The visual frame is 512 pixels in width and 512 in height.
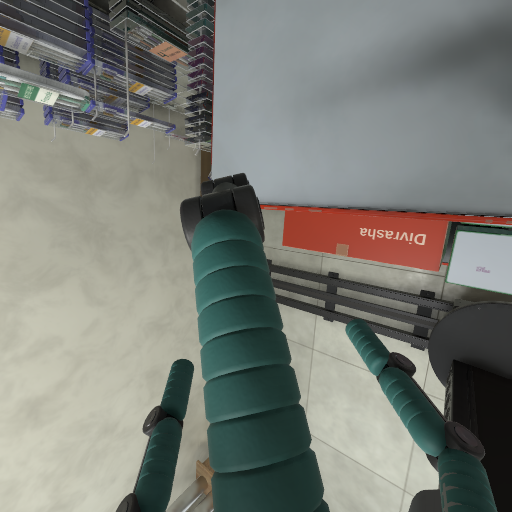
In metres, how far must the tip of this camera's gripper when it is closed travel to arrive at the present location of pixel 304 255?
1.496

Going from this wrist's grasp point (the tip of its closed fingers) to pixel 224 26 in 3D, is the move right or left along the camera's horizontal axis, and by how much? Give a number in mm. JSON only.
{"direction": "left", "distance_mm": 42}

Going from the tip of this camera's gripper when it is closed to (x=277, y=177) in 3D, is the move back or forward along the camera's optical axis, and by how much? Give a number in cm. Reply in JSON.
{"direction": "forward", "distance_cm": 14.3}

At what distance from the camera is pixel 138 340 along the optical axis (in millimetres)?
1385

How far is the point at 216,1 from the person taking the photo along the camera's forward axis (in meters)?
0.341

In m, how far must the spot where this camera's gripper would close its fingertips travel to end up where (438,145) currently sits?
0.200

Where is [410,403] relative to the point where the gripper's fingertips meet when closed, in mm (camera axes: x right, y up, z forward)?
(71, -38, -49)

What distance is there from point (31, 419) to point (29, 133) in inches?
43.06

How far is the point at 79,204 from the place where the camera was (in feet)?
3.524

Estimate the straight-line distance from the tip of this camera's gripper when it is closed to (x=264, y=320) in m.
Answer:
0.130

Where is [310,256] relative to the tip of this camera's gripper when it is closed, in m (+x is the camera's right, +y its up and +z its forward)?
(0.331, 0.028, 1.442)

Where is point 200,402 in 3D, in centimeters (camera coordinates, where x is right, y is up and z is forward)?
(-38.8, -102.3, 184.8)

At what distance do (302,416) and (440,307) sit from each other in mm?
1452

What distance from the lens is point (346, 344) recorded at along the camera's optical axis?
1.541 metres

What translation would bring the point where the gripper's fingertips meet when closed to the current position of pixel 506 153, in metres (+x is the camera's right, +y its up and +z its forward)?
(0.184, 0.108, 0.023)

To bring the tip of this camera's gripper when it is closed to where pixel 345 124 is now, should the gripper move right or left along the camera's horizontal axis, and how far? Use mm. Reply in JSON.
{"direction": "right", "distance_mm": 87}

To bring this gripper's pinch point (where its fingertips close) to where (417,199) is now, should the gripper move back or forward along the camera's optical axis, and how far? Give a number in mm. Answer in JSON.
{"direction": "forward", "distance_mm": 60}

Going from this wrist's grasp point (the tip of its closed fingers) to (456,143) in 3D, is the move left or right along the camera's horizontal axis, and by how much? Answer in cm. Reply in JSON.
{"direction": "right", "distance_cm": 16.0}

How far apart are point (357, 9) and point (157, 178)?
1.244m

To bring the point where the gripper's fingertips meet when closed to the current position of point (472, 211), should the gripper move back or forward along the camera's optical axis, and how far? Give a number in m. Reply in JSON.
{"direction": "forward", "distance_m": 0.038}
